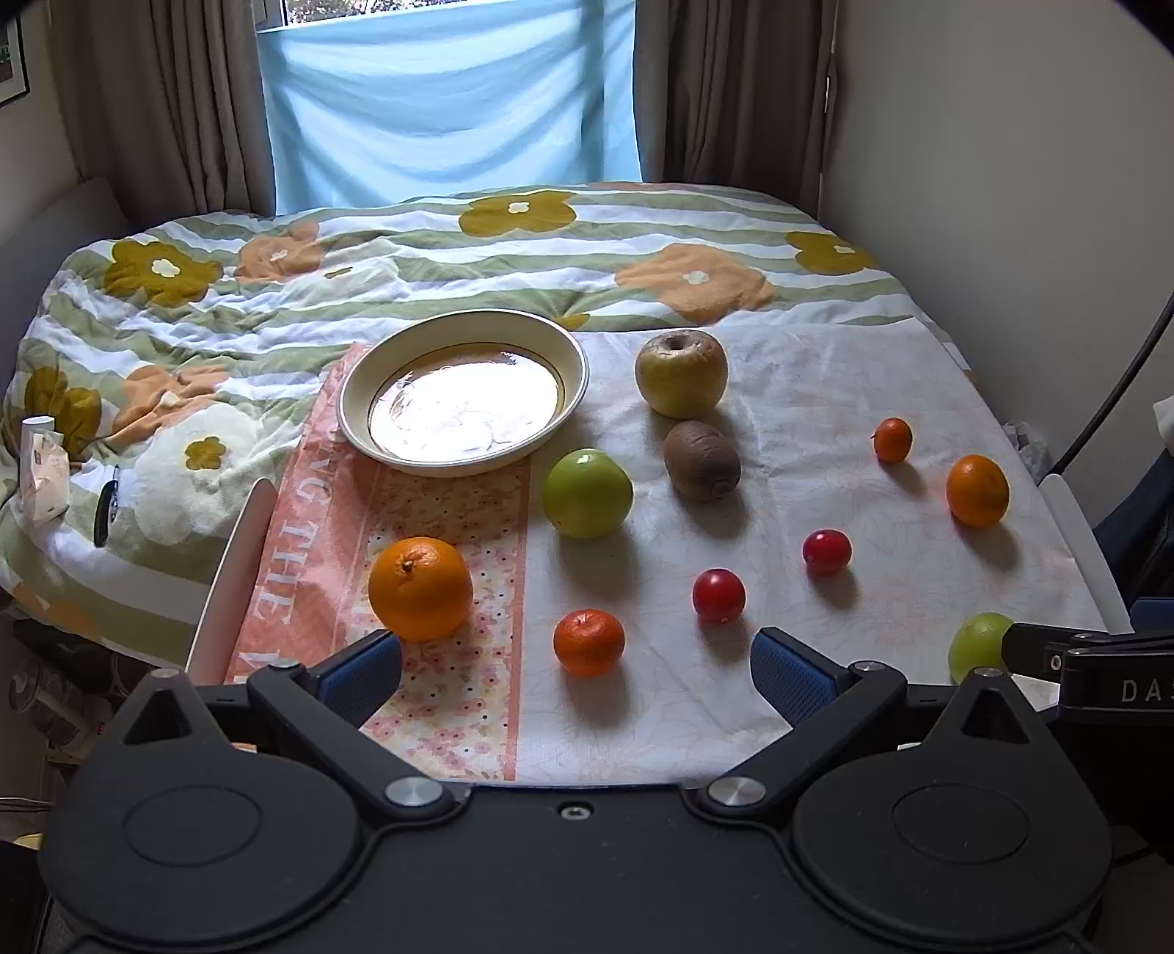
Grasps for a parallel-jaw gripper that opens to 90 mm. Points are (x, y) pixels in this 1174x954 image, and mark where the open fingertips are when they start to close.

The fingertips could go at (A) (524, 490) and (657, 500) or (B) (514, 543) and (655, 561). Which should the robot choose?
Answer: A

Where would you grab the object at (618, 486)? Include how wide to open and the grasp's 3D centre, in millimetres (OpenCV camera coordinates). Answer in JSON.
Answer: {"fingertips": [[536, 507], [641, 503]], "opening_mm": 69, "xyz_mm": [9, -3, 356]}

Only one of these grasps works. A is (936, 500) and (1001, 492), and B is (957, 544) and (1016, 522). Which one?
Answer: A

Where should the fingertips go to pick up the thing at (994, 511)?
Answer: [[944, 506], [1008, 514]]

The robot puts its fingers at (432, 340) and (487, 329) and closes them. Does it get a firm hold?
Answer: No

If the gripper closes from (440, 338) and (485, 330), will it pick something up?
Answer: No

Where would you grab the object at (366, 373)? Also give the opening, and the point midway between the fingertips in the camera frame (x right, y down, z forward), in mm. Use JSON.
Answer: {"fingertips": [[334, 426], [376, 415]], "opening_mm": 38, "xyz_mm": [-181, -74, 422]}

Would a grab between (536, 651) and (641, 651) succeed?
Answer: Yes

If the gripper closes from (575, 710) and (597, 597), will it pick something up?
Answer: Yes

